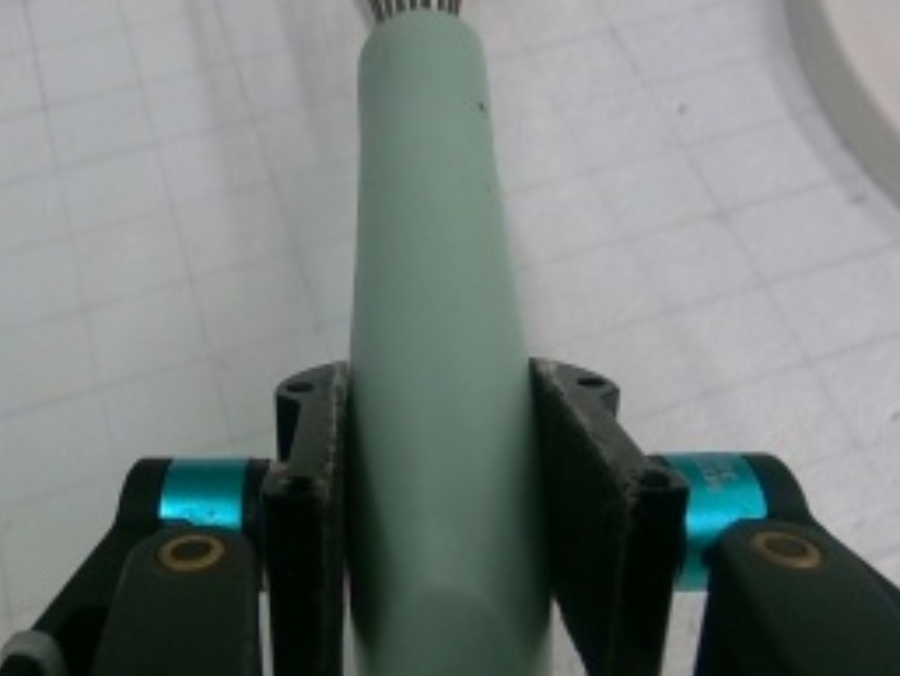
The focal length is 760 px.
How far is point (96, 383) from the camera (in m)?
0.158
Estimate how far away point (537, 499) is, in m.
0.088
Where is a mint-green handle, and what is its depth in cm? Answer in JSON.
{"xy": [446, 513], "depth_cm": 8.2}
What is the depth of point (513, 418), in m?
0.091
